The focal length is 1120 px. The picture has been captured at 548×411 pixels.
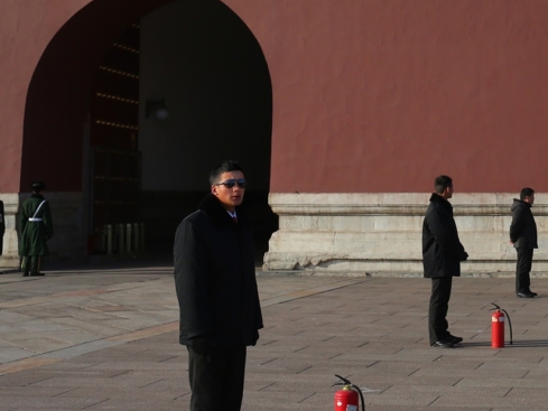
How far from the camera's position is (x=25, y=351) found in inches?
344

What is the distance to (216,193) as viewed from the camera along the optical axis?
4.91 m

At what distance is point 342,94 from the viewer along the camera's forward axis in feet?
48.5

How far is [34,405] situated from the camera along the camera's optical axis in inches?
258

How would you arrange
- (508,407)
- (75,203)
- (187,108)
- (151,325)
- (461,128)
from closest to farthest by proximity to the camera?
(508,407)
(151,325)
(461,128)
(75,203)
(187,108)

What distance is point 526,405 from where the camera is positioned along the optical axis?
20.5 feet

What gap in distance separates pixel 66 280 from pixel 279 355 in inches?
258

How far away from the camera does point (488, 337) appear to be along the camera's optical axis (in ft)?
29.7

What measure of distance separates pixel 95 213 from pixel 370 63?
5105 mm

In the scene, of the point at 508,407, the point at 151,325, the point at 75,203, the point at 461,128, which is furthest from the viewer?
the point at 75,203

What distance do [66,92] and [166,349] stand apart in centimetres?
870

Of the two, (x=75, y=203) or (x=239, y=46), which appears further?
(x=239, y=46)

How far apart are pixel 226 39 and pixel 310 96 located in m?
7.79

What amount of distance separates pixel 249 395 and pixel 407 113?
27.4ft

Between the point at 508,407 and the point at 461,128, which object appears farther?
the point at 461,128

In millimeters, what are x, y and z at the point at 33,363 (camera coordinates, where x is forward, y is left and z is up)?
(8183, 1741, -1142)

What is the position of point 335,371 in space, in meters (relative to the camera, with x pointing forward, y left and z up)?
(7.61, -0.42, -1.12)

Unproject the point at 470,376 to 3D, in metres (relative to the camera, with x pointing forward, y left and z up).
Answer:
(7.24, -1.27, -1.11)

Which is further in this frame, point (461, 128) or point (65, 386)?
point (461, 128)

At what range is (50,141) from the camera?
16341 millimetres

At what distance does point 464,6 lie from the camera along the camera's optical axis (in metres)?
14.4

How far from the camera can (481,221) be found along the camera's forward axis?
1424 centimetres

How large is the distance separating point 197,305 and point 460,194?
9.99 m
